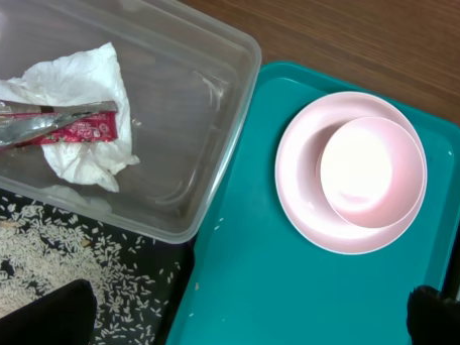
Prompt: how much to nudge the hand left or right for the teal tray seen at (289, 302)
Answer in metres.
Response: Right 0.042 m

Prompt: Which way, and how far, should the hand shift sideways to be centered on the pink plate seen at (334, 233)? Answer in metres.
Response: Right 0.094 m

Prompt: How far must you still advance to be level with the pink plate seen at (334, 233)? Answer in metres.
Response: 0.246 m

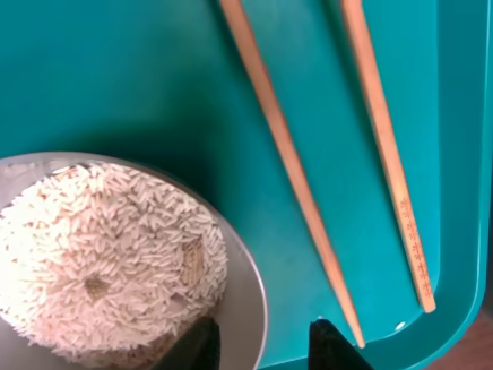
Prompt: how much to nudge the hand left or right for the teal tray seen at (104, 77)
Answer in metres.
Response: Left 0.061 m

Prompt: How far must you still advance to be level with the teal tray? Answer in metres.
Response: 0.075 m

